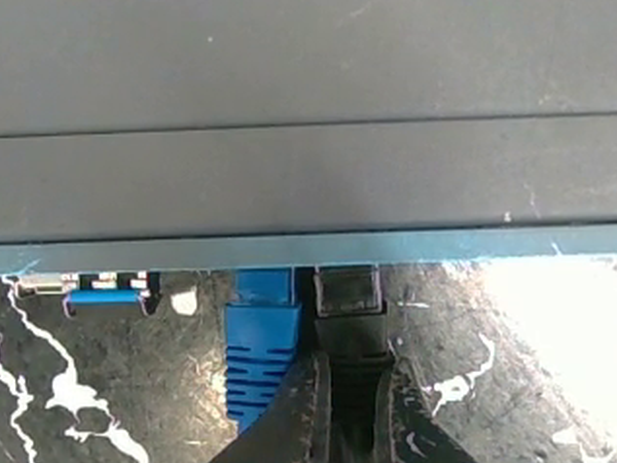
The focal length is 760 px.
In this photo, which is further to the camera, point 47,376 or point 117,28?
point 47,376

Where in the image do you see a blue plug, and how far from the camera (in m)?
[261,345], 0.137 m

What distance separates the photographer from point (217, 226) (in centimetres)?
11.4

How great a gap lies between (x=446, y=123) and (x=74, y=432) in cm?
10.3

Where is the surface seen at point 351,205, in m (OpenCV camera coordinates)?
(0.006, -0.004, 0.112)

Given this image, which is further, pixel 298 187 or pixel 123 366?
pixel 123 366

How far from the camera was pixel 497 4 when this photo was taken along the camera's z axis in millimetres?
110

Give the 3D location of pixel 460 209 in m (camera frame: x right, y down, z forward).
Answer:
(0.022, -0.003, 0.111)

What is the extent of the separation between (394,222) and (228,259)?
0.025 m

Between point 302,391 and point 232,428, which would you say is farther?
point 232,428

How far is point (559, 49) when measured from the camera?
10.9cm

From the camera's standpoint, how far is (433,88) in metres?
0.111

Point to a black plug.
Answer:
(353, 314)

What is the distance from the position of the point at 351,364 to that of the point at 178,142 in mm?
54

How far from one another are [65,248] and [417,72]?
0.190 ft

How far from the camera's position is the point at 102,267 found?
0.116m

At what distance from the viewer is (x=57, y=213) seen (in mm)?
115

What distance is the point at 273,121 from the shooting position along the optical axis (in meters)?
0.113

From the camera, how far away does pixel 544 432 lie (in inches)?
5.96
